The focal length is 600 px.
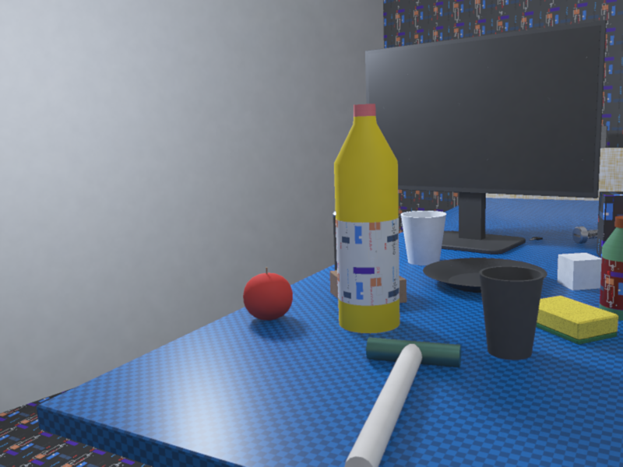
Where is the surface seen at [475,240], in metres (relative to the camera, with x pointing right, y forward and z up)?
(0.375, 1.379, -0.017)

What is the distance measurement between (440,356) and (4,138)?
237.2 cm

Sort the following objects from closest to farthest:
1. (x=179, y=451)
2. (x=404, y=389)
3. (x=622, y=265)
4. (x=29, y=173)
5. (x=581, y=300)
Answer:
(x=179, y=451) < (x=404, y=389) < (x=622, y=265) < (x=581, y=300) < (x=29, y=173)

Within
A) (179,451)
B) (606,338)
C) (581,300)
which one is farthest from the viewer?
(581,300)

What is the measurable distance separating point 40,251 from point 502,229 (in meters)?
2.025

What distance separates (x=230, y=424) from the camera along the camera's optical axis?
0.592 meters

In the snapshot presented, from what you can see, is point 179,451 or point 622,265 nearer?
point 179,451

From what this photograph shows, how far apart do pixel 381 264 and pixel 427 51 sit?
0.750 metres

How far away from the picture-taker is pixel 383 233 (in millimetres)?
811

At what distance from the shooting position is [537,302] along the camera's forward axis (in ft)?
2.332

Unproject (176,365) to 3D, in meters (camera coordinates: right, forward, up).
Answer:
(-0.167, 0.746, -0.163)

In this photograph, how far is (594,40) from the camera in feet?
3.802

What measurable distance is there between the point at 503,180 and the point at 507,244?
0.140 m

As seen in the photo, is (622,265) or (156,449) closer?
(156,449)

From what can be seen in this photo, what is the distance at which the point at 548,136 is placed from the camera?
1242 millimetres

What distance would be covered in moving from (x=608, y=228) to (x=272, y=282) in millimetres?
707

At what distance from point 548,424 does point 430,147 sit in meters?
0.934

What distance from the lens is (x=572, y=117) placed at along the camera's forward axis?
3.958ft

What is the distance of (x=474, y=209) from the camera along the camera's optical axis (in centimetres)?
138.3

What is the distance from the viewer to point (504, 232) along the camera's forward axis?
4.988 ft

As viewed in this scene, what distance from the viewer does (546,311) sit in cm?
80.7

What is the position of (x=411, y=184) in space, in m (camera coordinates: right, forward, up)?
(0.244, 1.467, 0.119)
